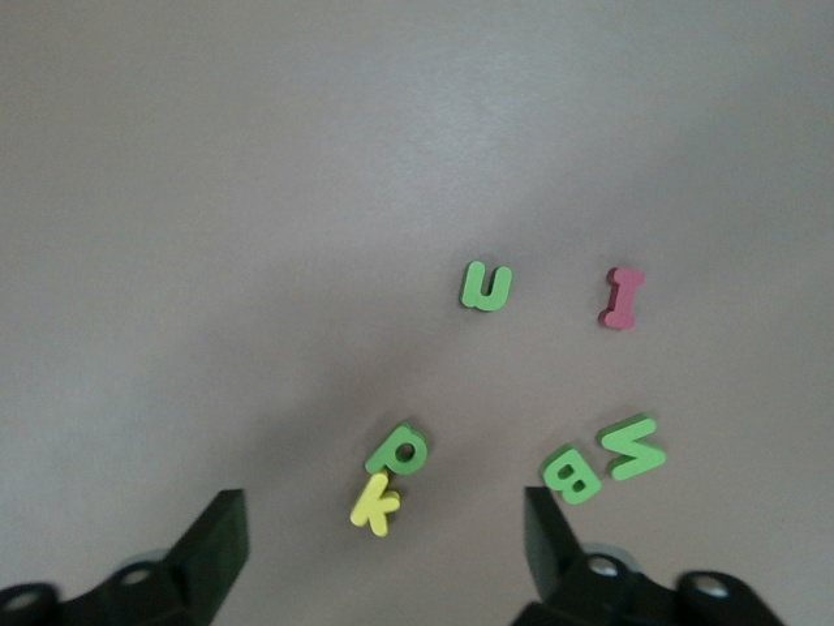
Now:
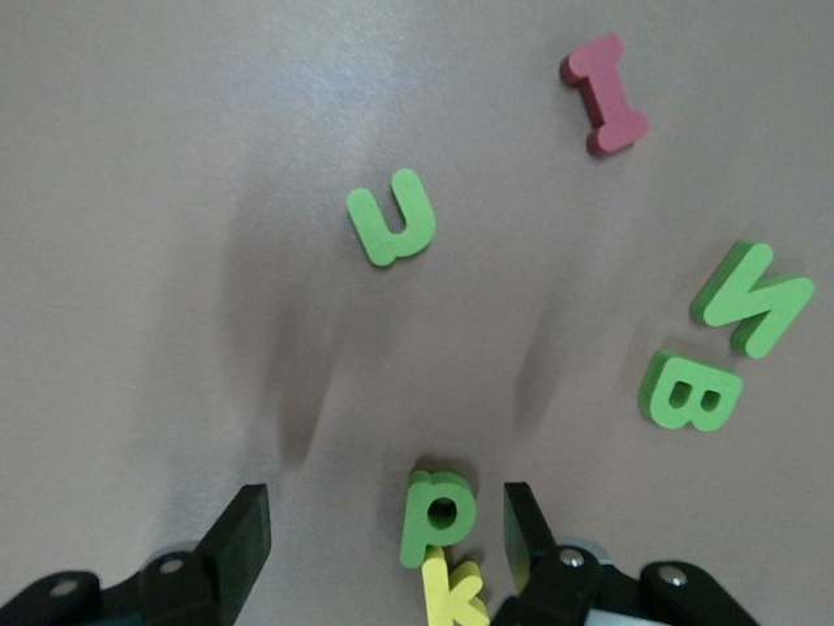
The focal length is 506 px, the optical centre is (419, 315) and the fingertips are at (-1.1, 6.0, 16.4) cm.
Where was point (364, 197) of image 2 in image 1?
[480, 267]
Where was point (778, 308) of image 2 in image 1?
[641, 459]
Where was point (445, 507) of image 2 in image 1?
[405, 452]
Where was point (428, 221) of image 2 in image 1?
[502, 298]
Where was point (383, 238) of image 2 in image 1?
[475, 292]
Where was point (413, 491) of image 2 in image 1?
[399, 429]
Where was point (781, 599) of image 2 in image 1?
out of view
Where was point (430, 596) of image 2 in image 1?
[365, 494]
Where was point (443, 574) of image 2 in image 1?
[381, 487]
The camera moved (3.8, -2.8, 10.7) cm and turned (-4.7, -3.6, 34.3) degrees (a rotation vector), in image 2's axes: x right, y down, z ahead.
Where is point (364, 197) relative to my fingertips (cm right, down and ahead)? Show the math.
Match in image 1: (480, 267)
Lens distortion: small
With the camera's turn undone = (480, 267) rotated by (4.7, 3.6, -34.3) degrees = (461, 191)
Disparity in x = 461 - 364 = 97 px
Pixels from centre = 461 - 419 = 42 px
Depth = (focal length * move right - pixels from centre * move ahead) / disparity = (506 * 3.8 - 42 * 10.7) / 97 = (1922.8 - 449.4) / 97 = 1473.4 / 97 = 15.2 cm
Right of the camera = (x - centre x) * depth / focal length = (364 - 419) * 15.2 / 506 = -1.7 cm
Down from the camera = (y - centre y) * depth / focal length = (197 - 315) * 15.2 / 506 = -3.5 cm
From the fingertips = (right, down, depth) - fingertips = (-1.7, -3.5, 15.2) - (-1.1, 6.0, 16.4) = (-0.6, -9.5, -1.2) cm
Between the fingers? no
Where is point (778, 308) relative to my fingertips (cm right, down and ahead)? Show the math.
Match in image 1: (641, 459)
Lens distortion: small
With the camera's turn undone = (641, 459) rotated by (4.7, 3.6, -34.3) degrees = (708, 260)
Disparity in x = 708 - 778 = -70 px
Pixels from centre = 708 - 419 = 289 px
Depth = (focal length * move right - pixels from centre * move ahead) / disparity = (506 * 3.8 - 289 * 10.7) / (-70) = (1922.8 - 3092.3) / (-70) = -1169.5 / (-70) = 16.7 cm
Right of the camera ≈ 12.0 cm
Down from the camera ≈ -0.2 cm
From the fingertips = (right, down, depth) - fingertips = (12.0, -0.2, 16.7) - (-1.1, 6.0, 16.4) = (13.1, -6.2, 0.3) cm
Between the fingers? no
